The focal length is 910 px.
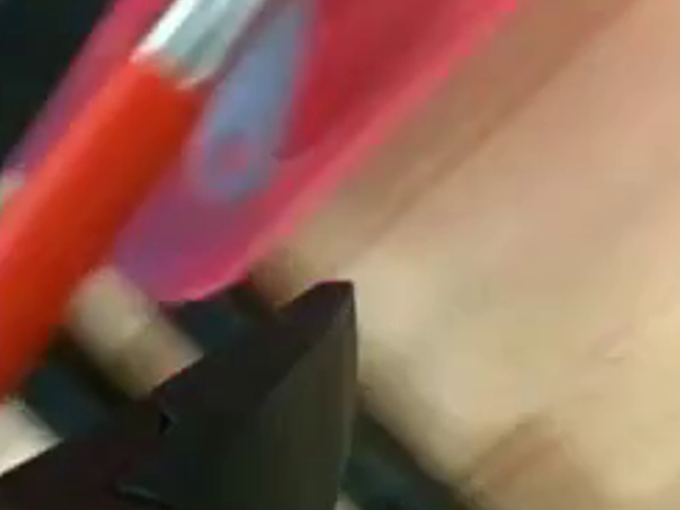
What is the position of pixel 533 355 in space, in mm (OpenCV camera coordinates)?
(55, 28, 254)

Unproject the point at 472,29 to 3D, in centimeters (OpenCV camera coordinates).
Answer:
(3.4, -5.7, 22.4)

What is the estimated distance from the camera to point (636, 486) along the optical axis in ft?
0.855

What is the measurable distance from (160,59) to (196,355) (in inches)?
4.57

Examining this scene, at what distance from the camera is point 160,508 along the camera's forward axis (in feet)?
0.205

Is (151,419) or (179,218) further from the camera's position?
(179,218)

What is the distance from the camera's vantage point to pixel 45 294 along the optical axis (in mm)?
182

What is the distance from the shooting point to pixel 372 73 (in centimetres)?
23.3

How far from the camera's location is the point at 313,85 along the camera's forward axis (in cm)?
23.6

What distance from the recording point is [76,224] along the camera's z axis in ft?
0.587

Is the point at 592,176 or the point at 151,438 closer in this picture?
the point at 151,438

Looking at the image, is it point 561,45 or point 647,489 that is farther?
point 647,489

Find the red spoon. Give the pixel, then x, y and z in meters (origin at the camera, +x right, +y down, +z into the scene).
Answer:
(112,185), at (-0.042, -0.014, 0.179)

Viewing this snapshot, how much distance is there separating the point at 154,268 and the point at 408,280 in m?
0.080

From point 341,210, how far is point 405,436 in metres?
0.071

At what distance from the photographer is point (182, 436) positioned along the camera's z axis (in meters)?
0.072

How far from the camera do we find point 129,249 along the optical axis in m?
0.200

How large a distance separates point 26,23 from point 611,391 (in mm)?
176
